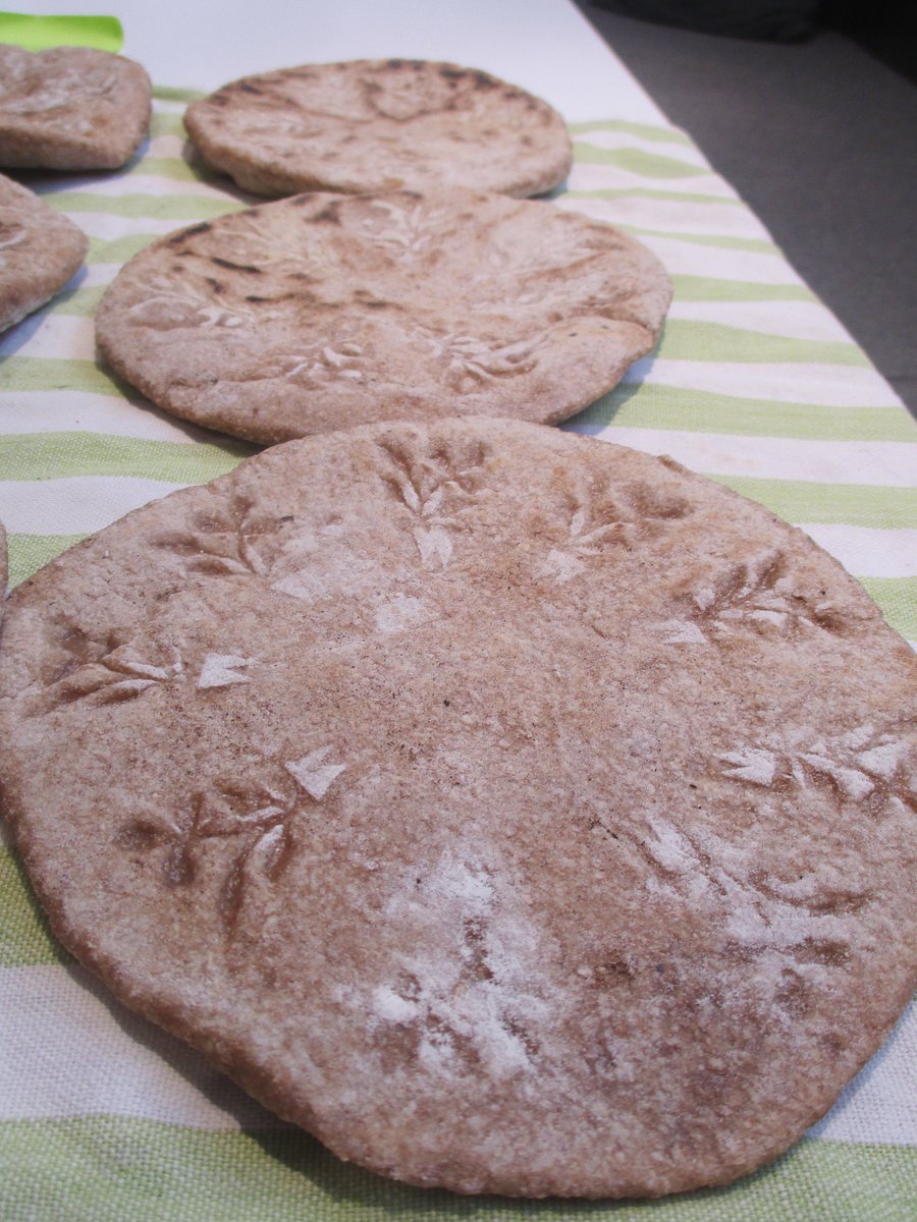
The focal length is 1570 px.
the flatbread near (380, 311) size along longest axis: 20cm
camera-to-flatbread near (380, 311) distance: 53cm
